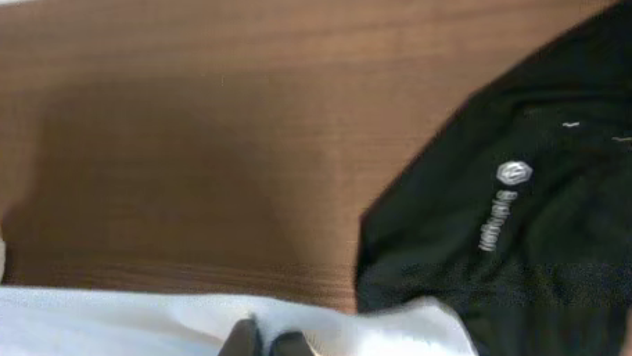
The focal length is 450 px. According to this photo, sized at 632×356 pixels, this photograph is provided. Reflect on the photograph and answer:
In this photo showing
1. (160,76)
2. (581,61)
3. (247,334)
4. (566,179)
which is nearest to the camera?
(247,334)

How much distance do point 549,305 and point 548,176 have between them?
116 millimetres

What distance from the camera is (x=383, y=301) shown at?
17.24 inches

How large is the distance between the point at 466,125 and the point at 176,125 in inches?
12.89

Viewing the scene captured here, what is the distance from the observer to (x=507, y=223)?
43.3 cm

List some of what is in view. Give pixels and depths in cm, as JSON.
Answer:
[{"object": "small white logo", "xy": [514, 173], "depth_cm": 44.9}]

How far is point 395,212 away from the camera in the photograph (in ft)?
1.53

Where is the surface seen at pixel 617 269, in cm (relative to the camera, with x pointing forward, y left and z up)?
(41.2, -25.5, -7.8)

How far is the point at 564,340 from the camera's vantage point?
0.40 m

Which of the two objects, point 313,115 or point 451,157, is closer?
point 451,157

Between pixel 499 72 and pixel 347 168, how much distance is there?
0.18m

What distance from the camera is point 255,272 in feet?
1.57

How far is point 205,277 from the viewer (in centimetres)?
48.6

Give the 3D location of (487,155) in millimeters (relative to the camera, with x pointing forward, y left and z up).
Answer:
(462, -166, 22)

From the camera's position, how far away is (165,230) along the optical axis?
19.94 inches

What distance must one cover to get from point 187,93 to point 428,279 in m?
0.35

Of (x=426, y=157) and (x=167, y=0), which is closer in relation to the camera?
(x=426, y=157)

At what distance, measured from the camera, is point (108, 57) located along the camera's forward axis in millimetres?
577
